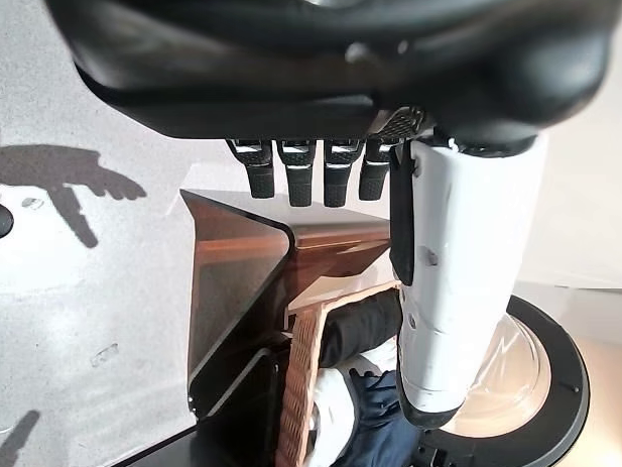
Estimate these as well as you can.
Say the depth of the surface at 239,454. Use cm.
Its depth is about 54 centimeters.

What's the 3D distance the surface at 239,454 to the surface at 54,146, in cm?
That's roughly 55 centimeters.

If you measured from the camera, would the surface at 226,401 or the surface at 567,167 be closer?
Looks like the surface at 226,401.

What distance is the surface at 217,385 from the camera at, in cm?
Its depth is about 60 centimeters.

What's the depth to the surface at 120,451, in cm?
Its depth is about 58 centimeters.

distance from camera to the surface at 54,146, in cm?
49 centimeters.

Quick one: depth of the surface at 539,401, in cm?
The surface at 539,401 sits about 55 centimeters away.

